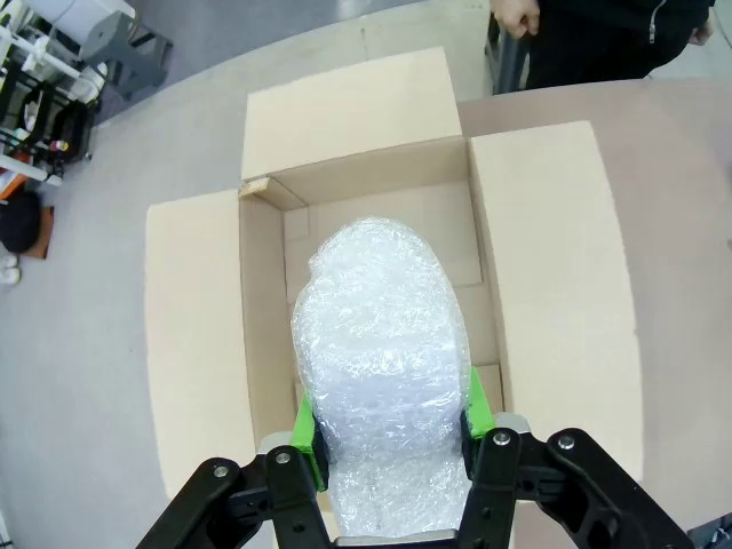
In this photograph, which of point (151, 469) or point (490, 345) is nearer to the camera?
point (490, 345)

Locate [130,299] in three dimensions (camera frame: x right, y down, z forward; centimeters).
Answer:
(-108.9, 9.6, 171.4)

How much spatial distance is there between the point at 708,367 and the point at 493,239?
1.085 feet

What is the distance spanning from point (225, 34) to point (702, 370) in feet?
7.296

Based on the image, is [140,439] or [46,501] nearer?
[140,439]

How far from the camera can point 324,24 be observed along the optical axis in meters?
1.604

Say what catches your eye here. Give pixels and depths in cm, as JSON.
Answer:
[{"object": "cardboard box", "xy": [262, 287], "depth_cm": 46.2}, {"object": "wrapped clock", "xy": [384, 342], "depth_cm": 12.1}]

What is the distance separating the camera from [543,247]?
0.340 m

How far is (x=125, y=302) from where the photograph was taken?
1.722 meters

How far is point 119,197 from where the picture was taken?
71.16 inches

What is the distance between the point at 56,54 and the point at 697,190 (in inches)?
125.65

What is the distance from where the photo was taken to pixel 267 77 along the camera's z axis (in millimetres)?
1631

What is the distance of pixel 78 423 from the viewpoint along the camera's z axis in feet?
5.819

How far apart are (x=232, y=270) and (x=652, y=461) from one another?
533mm

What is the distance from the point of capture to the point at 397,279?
128 millimetres

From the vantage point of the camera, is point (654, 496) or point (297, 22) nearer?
point (654, 496)

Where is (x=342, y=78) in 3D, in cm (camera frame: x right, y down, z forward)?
(-2.5, -22.2, 42.3)

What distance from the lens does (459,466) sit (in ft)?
0.430
